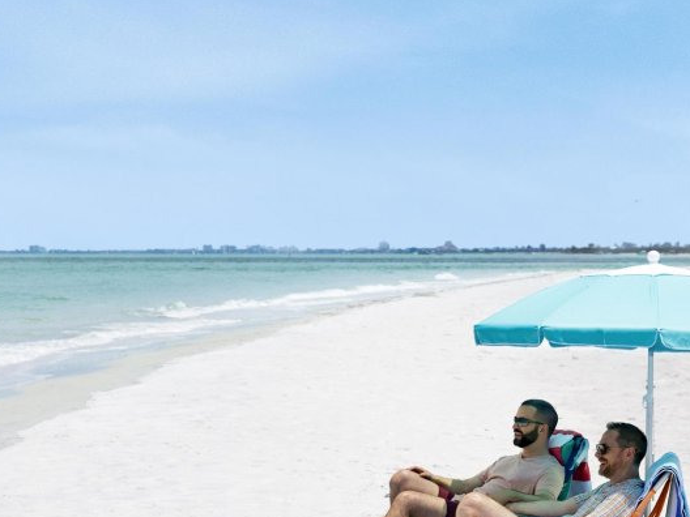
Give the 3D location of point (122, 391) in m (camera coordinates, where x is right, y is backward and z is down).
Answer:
(-3.02, -14.72, 1.80)

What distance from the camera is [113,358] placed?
66.2 feet

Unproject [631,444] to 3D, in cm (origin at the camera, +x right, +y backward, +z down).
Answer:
(149, -589, 98)

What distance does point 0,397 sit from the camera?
14.6 m

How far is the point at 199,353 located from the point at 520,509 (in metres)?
14.8

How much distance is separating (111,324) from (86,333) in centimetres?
410

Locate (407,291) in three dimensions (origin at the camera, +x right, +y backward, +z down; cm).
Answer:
(283, -5126, 155)

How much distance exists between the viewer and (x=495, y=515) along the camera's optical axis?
18.9 feet

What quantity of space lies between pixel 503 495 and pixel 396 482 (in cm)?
62

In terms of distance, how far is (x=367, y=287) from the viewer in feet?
199

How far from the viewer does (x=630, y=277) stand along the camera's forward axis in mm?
5966

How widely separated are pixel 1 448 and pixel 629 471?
6684 mm

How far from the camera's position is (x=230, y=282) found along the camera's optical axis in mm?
73961

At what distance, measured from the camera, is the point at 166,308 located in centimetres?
4016

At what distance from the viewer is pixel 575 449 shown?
20.5 feet

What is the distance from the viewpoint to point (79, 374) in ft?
57.0
